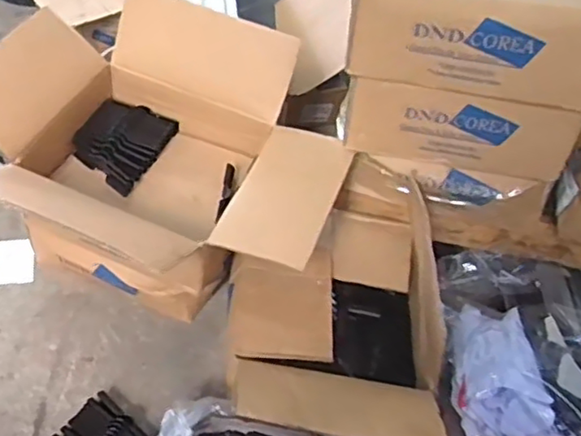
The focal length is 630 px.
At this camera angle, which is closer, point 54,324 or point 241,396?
point 241,396

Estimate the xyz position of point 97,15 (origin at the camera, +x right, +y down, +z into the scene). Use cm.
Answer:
(-41.4, -43.3, 131.6)

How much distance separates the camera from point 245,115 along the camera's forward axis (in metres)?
1.027

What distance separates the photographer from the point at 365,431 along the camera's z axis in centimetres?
75.8

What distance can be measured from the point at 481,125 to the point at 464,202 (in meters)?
0.143

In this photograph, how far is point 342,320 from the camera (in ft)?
3.180

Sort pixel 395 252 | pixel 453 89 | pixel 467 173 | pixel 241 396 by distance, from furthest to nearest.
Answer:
pixel 395 252 → pixel 467 173 → pixel 453 89 → pixel 241 396

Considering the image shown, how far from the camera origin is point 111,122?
1038 mm

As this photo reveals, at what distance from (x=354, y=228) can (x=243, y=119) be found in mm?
259

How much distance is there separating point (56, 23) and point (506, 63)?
2.252 ft

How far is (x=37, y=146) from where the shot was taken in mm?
909

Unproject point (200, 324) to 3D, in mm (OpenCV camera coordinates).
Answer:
(-149, 176, 1021)

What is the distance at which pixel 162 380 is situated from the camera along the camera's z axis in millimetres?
965

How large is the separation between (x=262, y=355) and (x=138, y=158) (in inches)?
15.11

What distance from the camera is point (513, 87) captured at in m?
0.821

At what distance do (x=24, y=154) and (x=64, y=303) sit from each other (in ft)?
0.881

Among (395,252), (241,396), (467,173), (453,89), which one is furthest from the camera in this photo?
(395,252)

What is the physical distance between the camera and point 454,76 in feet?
2.732

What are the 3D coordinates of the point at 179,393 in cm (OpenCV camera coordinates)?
(-17.2, 26.9, 95.3)

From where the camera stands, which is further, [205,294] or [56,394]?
[205,294]

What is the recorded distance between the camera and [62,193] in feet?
2.658

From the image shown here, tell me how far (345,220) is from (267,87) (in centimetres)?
25.9

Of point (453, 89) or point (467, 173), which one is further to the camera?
point (467, 173)
